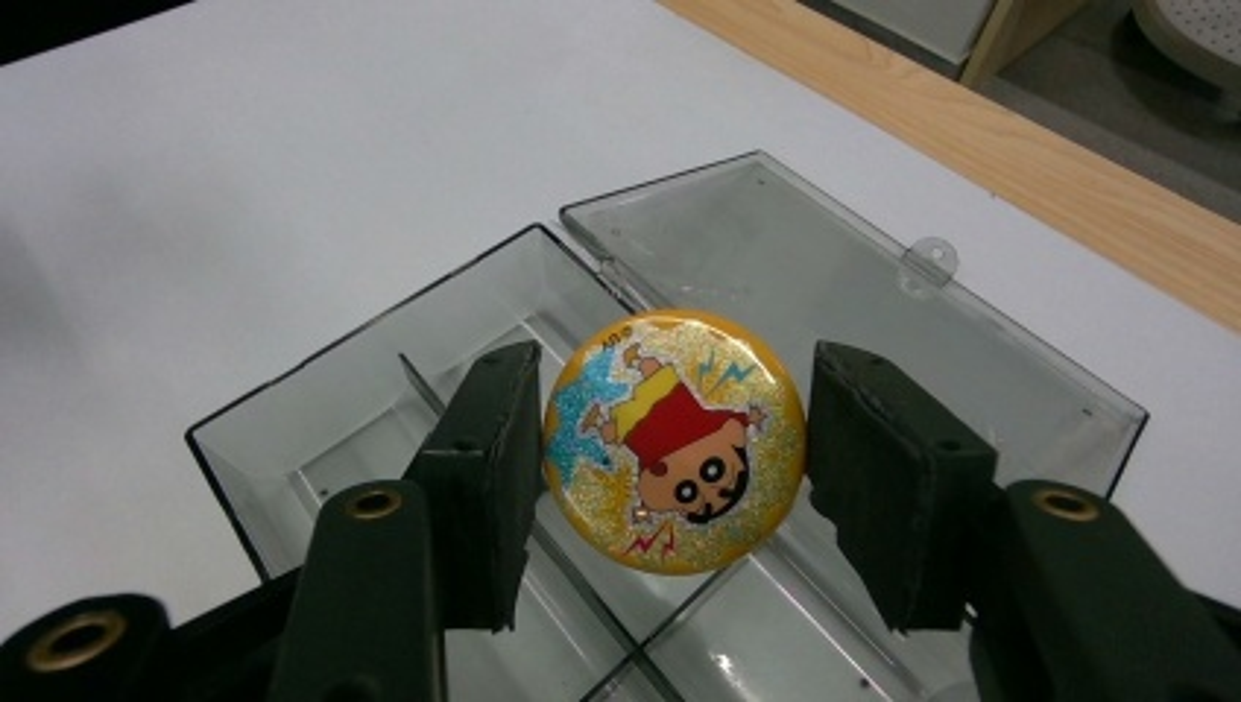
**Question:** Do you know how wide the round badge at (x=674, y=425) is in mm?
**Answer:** 37

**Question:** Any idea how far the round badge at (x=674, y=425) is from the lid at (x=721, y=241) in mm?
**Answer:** 175

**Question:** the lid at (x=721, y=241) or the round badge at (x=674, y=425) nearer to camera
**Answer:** round badge

